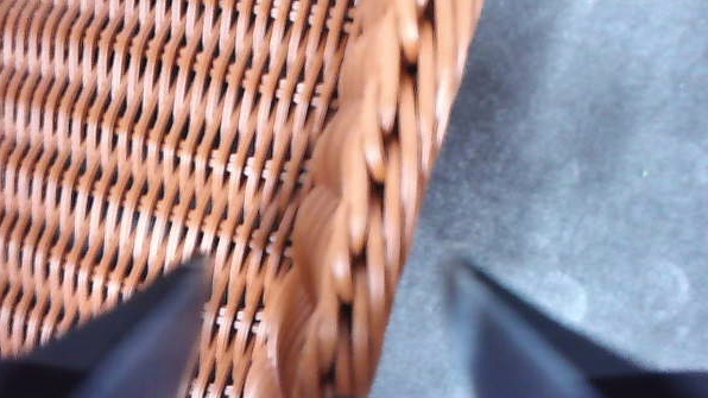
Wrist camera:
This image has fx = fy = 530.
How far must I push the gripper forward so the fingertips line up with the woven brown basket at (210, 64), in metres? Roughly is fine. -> 0.04 m
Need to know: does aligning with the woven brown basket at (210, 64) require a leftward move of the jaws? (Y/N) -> Y
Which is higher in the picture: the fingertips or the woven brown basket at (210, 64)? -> the woven brown basket at (210, 64)
